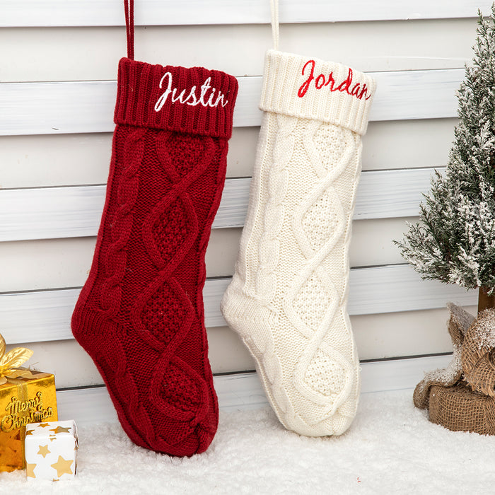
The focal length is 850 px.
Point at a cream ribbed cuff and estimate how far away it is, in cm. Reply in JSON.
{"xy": [316, 90], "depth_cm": 100.4}
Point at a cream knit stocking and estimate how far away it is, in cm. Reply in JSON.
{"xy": [303, 242], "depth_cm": 101.9}
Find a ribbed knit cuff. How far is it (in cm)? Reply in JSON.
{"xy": [175, 99], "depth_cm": 95.7}
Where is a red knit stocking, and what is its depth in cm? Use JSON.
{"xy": [160, 254], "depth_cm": 97.4}
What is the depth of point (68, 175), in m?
1.074
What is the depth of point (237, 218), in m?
1.116
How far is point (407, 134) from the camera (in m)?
1.149
